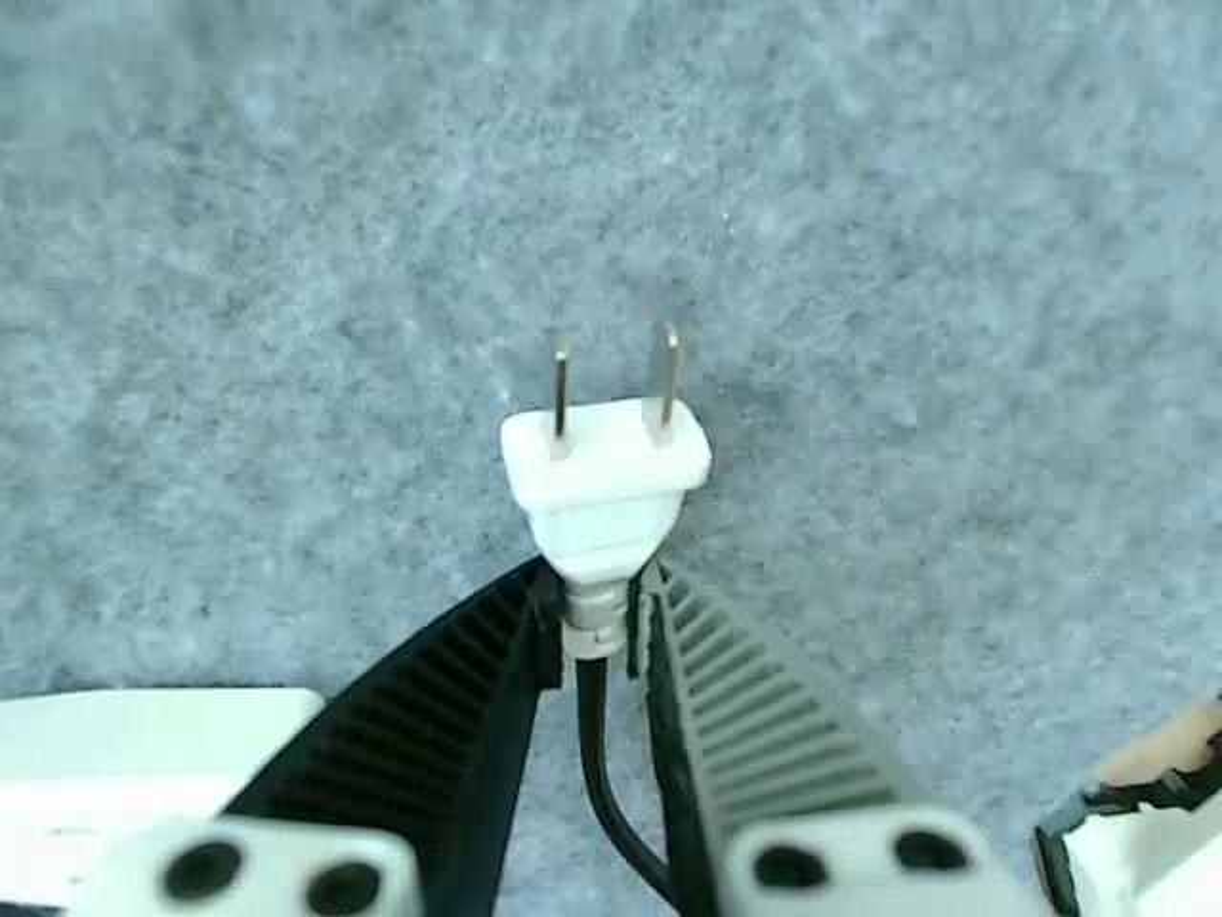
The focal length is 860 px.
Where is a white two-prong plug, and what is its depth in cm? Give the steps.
Pixel: (604, 472)
Edge pixels: (529, 517), (709, 466)
Apparent size = sqrt((709 - 529)^2 + (517 - 466)^2) = 187 px
True size: about 2.4 cm
Distance = focal length * true size / apparent size = 860 * 2.4 / 187 = 11.0 cm
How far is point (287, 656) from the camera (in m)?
0.139
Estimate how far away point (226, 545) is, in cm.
12.5
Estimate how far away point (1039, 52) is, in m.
0.108
